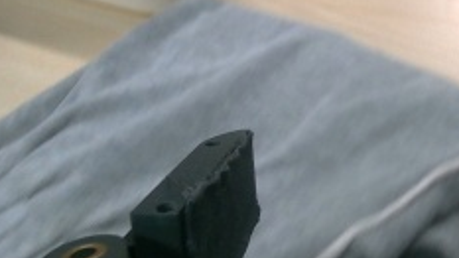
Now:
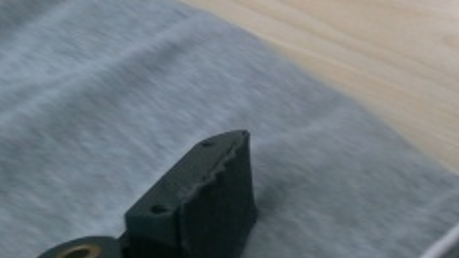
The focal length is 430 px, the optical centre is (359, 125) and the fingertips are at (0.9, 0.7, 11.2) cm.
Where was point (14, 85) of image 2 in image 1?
[170, 79]
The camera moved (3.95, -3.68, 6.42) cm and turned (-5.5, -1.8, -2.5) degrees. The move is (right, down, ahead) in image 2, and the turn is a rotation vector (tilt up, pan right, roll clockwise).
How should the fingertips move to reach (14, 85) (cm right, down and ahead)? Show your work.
In image 1: (170, 79)
Lens distortion: small
With the camera's turn undone = (170, 79) rotated by (5.5, 1.8, 2.5) degrees = (186, 30)
Parallax in x = 186 − 14 = 172 px
Pixels from centre = 186 − 359 = -173 px
Depth = (focal length × move right − pixels from centre × move ahead) ÷ parallax = (430 × 3.95 − (-173) × 6.42) ÷ 172 = (1698.5 − (-1110.66)) ÷ 172 = 2809.16 ÷ 172 = 16.3 cm
Right of the camera = (x − centre x) × depth ÷ focal length = (14 − 359) × 16.3 ÷ 430 = -13.1 cm
Down from the camera = (y − centre y) × depth ÷ focal length = (85 − 125) × 16.3 ÷ 430 = -1.5 cm
Offset = (right, down, depth) − fingertips = (-13.1, -1.5, 16.3) − (0.9, 0.7, 11.2) = (-14.0, -2.2, 5.1) cm
Between the fingers? no
